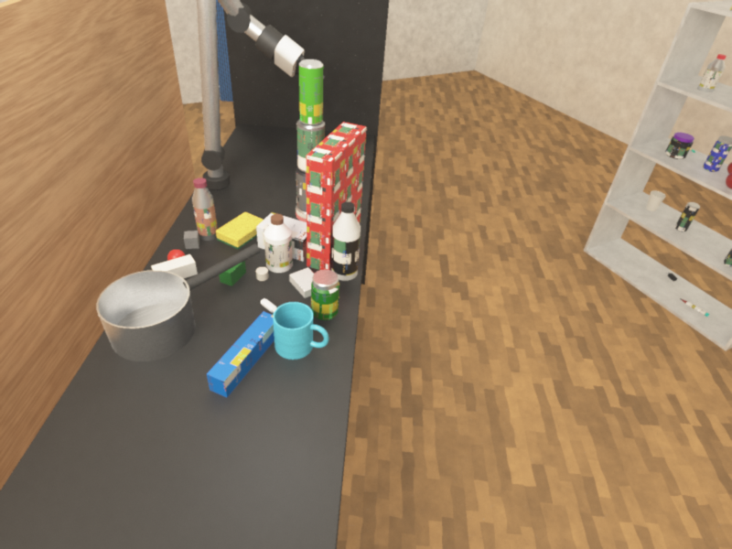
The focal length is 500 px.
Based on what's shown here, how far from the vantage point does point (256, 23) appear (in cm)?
128.4

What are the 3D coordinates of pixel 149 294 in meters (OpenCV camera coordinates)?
(-0.466, 0.042, 1.066)

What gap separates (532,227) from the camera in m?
2.83

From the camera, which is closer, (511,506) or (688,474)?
(511,506)

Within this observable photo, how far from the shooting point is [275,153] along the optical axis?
170.1 cm

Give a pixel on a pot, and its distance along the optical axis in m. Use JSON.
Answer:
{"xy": [153, 306], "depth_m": 1.080}

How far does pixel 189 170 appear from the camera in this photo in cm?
198.7

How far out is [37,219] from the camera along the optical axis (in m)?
1.10

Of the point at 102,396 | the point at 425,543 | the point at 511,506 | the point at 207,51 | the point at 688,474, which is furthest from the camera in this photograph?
the point at 688,474

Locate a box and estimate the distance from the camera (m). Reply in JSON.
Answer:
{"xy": [242, 356], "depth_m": 0.933}

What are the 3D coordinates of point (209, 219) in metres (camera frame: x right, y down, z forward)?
(-0.396, -0.140, 1.251)

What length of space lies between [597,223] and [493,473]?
1.52 metres

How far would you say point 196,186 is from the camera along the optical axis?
1.20m

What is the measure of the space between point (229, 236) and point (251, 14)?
1.941 feet

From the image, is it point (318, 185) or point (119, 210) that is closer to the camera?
point (318, 185)

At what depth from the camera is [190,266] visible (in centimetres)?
115.8

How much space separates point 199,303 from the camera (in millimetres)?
1104

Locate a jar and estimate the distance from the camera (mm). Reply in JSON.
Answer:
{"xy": [325, 295], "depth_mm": 1035}

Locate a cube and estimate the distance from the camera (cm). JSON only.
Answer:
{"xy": [191, 240], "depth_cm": 124.0}

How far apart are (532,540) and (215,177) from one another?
143.6 centimetres

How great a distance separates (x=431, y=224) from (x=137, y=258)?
1635 millimetres
